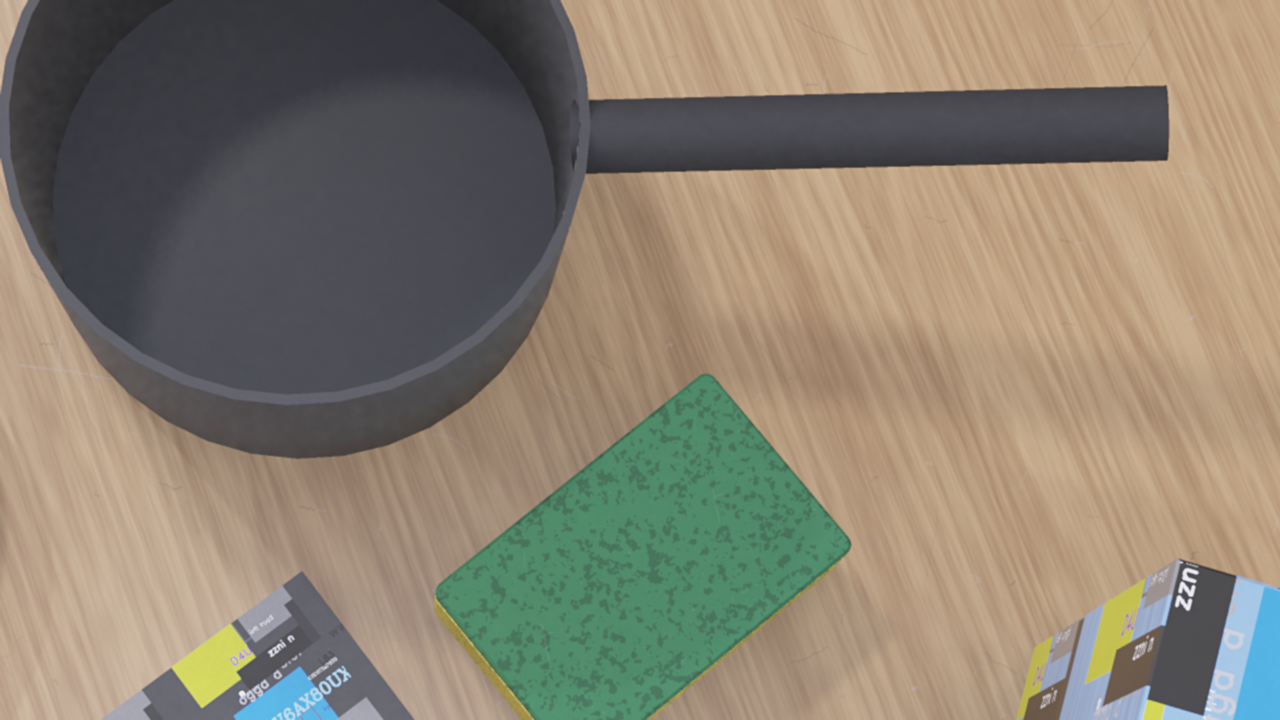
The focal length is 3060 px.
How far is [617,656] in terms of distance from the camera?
2.992 feet

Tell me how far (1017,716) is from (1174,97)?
0.212m

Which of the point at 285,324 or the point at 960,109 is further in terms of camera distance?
the point at 285,324

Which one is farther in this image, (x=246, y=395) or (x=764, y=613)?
(x=764, y=613)

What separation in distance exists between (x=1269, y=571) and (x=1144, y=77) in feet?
0.548

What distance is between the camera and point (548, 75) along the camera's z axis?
0.940 m

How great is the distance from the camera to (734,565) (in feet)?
3.021

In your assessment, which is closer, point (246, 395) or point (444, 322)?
point (246, 395)

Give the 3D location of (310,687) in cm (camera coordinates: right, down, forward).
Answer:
(-9.8, 9.7, 90.6)

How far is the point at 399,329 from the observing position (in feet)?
3.160

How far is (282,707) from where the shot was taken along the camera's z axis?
0.904m

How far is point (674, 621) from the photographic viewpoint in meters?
0.916

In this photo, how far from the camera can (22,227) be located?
86.8 centimetres

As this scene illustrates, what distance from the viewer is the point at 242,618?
2.982 ft

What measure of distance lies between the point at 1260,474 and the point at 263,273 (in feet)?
1.063

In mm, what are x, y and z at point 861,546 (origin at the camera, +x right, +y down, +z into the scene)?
(70, 59, 964)

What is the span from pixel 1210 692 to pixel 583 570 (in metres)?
0.216
